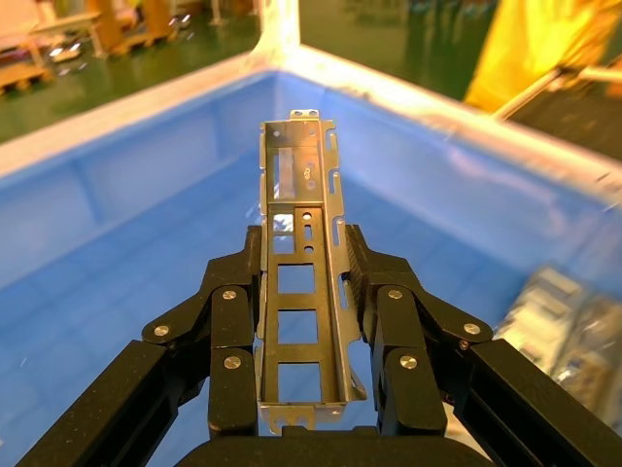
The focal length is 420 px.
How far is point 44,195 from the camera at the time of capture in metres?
0.259

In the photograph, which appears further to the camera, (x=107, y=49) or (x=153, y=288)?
(x=107, y=49)

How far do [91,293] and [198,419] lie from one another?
115 millimetres

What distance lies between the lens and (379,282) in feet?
0.409

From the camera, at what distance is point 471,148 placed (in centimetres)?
31.1

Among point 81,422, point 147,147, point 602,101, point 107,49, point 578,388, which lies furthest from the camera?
point 107,49

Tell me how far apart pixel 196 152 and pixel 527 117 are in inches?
44.75

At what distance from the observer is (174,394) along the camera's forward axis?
0.335ft

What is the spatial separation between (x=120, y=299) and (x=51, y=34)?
11.538 feet

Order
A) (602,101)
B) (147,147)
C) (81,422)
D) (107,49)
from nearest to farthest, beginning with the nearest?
(81,422) → (147,147) → (602,101) → (107,49)

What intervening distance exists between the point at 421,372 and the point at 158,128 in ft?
0.907

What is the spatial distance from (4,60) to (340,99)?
3.457 meters

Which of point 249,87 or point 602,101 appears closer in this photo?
point 249,87

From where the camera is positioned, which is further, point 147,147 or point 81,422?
point 147,147

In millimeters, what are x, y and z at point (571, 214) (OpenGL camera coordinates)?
(169, 12, -287)

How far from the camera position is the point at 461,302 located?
0.295 meters

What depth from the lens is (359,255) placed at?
0.143 metres

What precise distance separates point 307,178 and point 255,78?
0.740 ft

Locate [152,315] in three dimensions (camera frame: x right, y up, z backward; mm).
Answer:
(-102, -52, -262)

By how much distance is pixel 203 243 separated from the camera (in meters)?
0.310

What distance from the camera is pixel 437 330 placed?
111mm

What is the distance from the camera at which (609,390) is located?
0.228 m

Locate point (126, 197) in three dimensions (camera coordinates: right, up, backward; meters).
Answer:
(-0.140, 0.028, -0.311)
